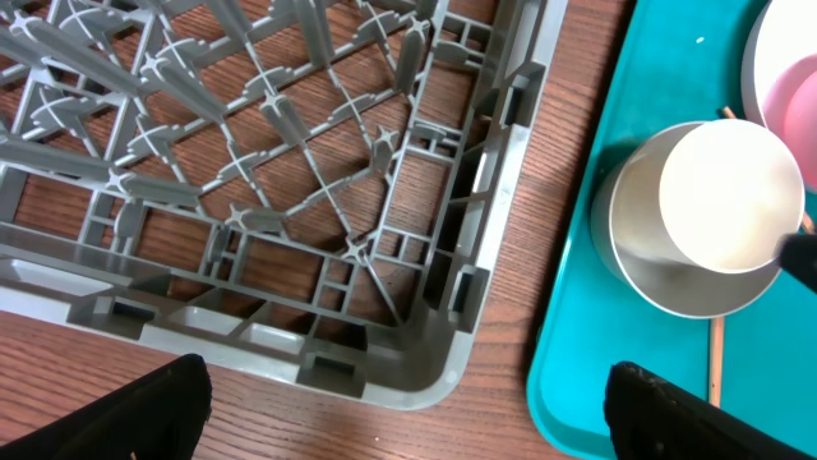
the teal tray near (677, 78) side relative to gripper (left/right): Right.
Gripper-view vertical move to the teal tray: Up.
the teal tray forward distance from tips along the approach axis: 244 mm.
